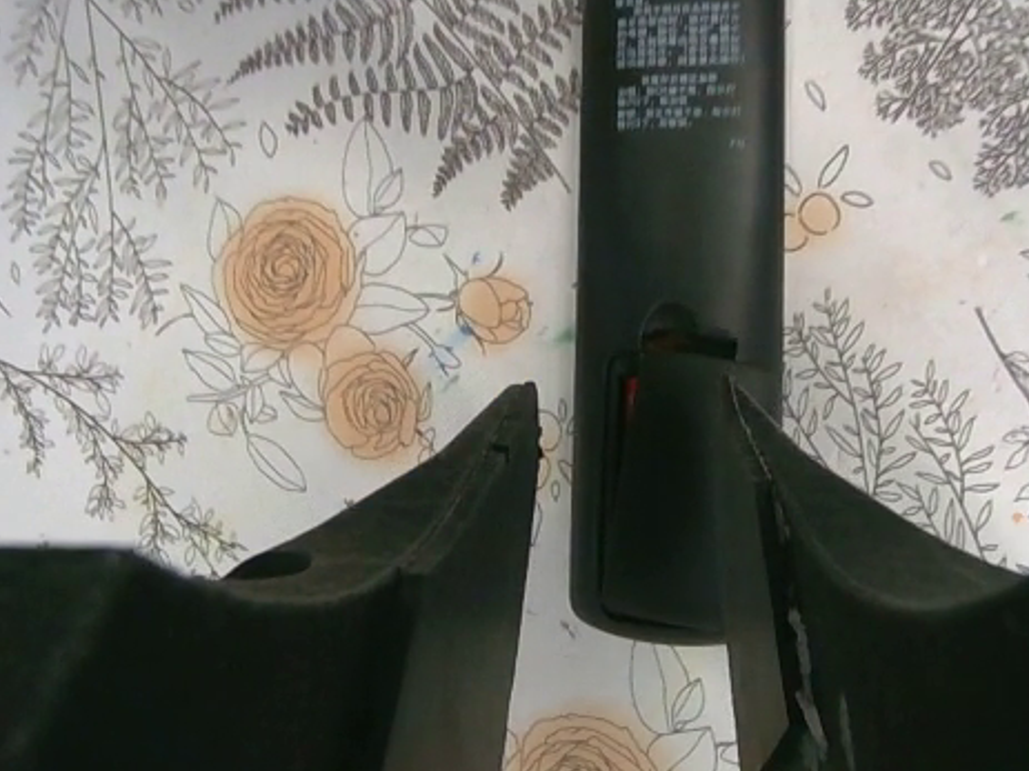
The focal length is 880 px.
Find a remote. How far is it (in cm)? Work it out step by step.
Pixel: (683, 32)
Opposite edges: (578, 229), (780, 233)
Apparent span = sqrt((780 - 578)^2 + (233 - 229)^2) = 202 px
Actual span: about 4.5 cm
Distance = focal length * actual span / apparent span = 880 * 4.5 / 202 = 19.6 cm
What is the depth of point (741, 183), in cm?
18.8
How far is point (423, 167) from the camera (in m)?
0.22
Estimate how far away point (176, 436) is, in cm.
22.8
